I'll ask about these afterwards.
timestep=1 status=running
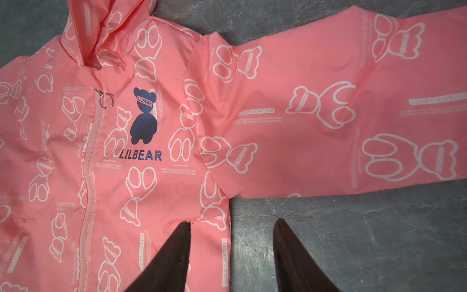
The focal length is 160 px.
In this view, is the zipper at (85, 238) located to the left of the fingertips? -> yes
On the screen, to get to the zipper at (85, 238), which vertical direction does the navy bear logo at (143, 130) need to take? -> down
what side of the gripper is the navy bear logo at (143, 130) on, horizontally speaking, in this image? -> left
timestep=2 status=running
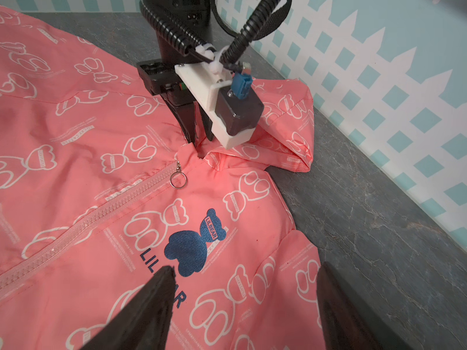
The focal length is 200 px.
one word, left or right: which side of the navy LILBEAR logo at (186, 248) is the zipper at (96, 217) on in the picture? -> left
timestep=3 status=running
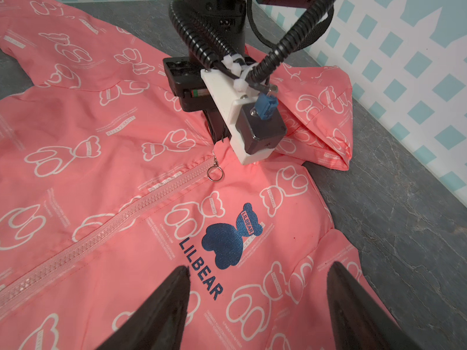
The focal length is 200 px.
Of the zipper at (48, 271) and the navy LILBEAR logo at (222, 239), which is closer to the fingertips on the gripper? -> the navy LILBEAR logo
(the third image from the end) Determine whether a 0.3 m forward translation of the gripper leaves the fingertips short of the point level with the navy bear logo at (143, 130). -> no
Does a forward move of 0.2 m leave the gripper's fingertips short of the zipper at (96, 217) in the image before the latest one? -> no
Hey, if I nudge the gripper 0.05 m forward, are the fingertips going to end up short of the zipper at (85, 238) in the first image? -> yes
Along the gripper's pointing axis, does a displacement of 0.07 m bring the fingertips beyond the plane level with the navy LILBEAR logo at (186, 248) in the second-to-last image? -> no
